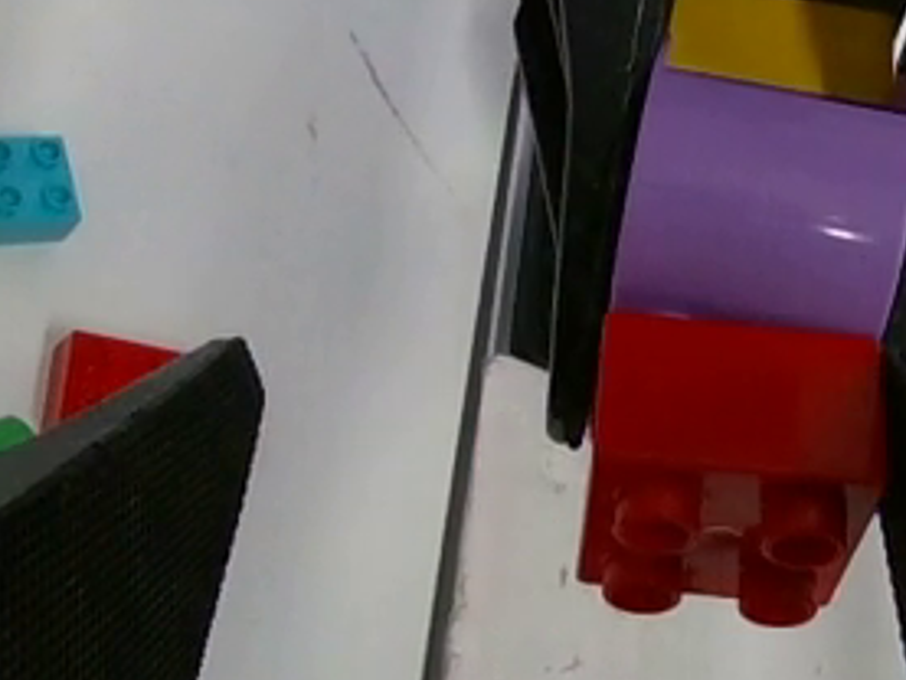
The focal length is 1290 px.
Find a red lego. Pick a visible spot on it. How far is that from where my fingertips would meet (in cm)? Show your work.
Where the fingertips would meet: at (555, 370), depth ≈ 14.9 cm
Red lego: at (737, 462), depth ≈ 13.5 cm
Ahead = object depth - fingertip depth = 13.5 - 14.9 = -1.4 cm
Right of the fingertips ≈ 2.0 cm
Down from the fingertips ≈ 0.8 cm
Distance = √(ahead² + right² + down²) = √((-1.4)² + 2.0² + 0.8²) = 2.6 cm
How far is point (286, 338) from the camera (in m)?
0.479
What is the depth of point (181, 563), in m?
0.127
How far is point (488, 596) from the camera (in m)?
0.487
